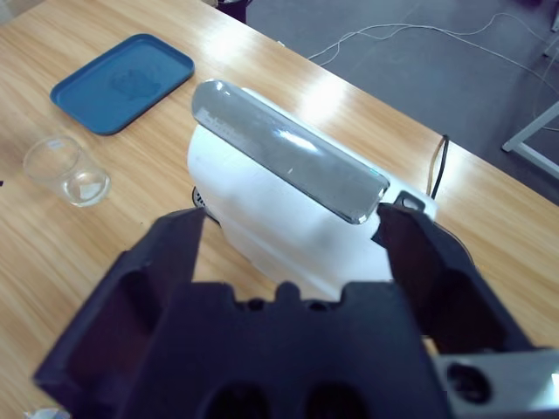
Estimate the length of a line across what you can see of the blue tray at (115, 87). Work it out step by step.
Physical size ≈ 23.4 cm
Opposite edges: (73, 117), (175, 49)
Size in pixels = √((175 − 73)² + (117 − 49)²) = 123 px
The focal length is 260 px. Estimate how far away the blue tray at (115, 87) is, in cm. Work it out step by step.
Depth = focal length × physical size / size in pixels = 260 × 23.4 / 123 = 49.5 cm
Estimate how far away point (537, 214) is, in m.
0.456
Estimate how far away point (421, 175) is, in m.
0.466
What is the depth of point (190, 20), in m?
0.571
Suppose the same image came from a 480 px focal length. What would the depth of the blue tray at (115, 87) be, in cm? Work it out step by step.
Depth = focal length × physical size / size in pixels = 480 × 23.4 / 123 = 91.3 cm
